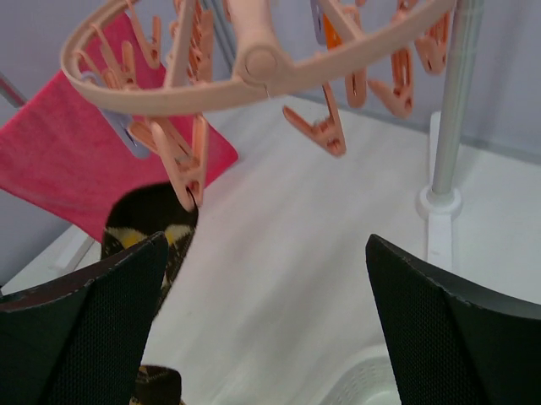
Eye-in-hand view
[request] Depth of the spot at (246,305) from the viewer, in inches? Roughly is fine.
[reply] It's 19 inches away.
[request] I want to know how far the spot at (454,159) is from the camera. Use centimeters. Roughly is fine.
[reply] Estimated at 39 centimeters.
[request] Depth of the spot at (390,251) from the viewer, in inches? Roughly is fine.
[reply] Looks like 5 inches.
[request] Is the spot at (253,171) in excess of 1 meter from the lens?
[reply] nope
